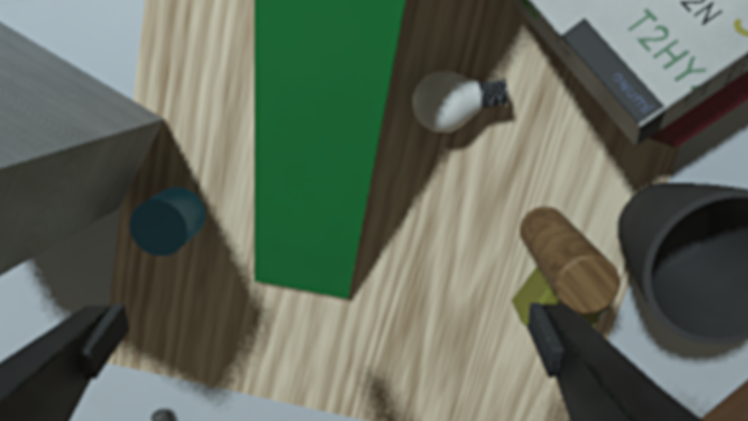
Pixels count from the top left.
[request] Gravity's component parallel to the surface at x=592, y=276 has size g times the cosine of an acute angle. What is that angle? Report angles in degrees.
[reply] around 90°
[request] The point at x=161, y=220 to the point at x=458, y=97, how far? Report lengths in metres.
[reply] around 0.139 m
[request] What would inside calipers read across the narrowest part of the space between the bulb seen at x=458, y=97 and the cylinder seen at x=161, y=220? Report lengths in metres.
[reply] around 0.110 m
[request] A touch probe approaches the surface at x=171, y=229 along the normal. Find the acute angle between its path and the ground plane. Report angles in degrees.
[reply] around 90°
